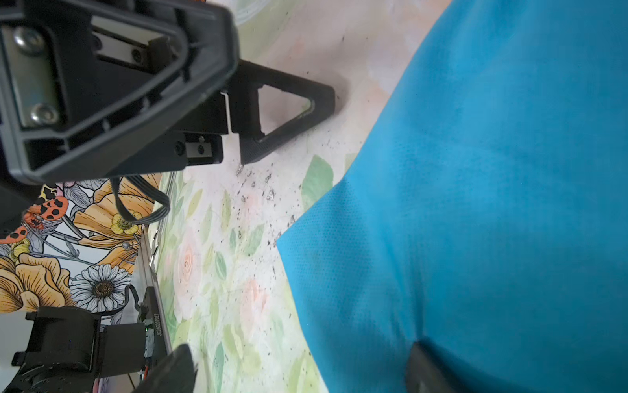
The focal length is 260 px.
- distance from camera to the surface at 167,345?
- About 0.343 meters
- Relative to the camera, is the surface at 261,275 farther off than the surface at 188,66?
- Yes
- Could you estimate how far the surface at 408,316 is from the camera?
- About 0.106 meters
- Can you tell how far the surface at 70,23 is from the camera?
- About 0.086 meters
